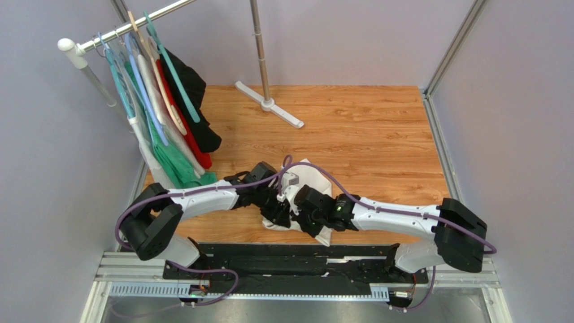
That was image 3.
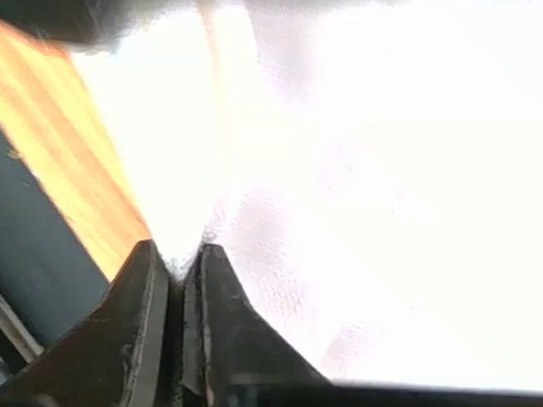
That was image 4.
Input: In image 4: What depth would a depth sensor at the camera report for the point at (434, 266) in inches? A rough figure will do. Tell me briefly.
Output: 8 inches, roughly.
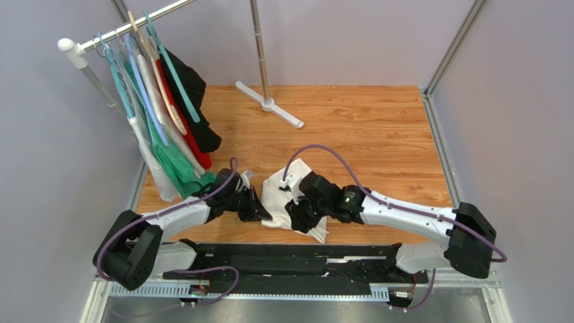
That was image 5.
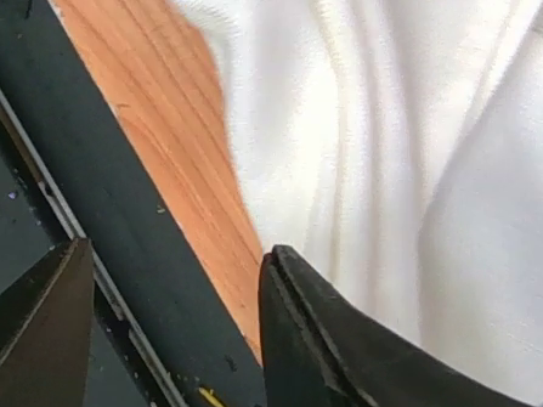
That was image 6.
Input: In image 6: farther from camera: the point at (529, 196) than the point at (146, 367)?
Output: no
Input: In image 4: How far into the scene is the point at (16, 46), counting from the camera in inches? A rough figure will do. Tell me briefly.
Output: It's about 7 inches away.
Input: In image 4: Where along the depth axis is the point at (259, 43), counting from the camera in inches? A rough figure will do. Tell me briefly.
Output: 7 inches from the camera.
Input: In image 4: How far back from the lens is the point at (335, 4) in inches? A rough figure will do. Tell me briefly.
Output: Roughly 7 inches.
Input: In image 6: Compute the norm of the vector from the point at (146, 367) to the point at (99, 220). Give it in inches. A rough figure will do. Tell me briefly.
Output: It's about 2 inches.
